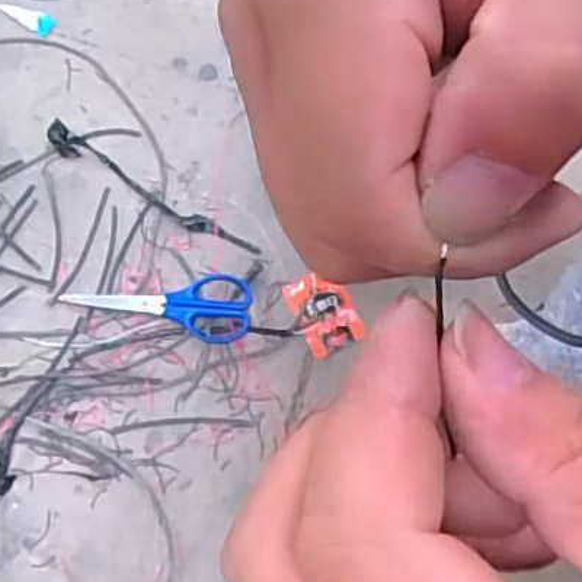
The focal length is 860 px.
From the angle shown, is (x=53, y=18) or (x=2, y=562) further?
(x=53, y=18)

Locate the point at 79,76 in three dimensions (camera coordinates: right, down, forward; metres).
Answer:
(-0.200, -0.203, 0.799)

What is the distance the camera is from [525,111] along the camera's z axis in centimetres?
12.1

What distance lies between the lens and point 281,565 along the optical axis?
0.413ft

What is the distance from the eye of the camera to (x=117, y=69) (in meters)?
0.80

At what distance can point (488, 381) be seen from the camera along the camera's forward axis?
13.2 centimetres

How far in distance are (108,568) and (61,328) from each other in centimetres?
20.6

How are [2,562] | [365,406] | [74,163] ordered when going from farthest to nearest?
1. [74,163]
2. [2,562]
3. [365,406]

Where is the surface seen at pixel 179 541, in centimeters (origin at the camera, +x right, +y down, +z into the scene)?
(-9.2, 20.6, 70.9)

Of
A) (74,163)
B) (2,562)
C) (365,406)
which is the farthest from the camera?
(74,163)

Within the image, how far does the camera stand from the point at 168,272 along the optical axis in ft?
2.48

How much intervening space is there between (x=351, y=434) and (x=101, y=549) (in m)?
0.64

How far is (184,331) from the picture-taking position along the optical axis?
74.3cm

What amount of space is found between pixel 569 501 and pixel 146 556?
62.8 cm

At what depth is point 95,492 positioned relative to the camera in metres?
0.72

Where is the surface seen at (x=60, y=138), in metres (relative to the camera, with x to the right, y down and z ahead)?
(-0.212, -0.140, 0.778)

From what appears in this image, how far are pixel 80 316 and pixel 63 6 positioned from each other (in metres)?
0.30

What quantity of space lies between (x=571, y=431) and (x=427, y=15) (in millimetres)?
67

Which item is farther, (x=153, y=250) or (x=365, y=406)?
(x=153, y=250)

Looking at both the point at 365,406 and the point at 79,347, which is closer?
the point at 365,406

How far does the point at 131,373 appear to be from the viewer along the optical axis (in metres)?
0.74

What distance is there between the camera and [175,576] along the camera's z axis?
704mm

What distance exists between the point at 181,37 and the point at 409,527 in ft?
2.50
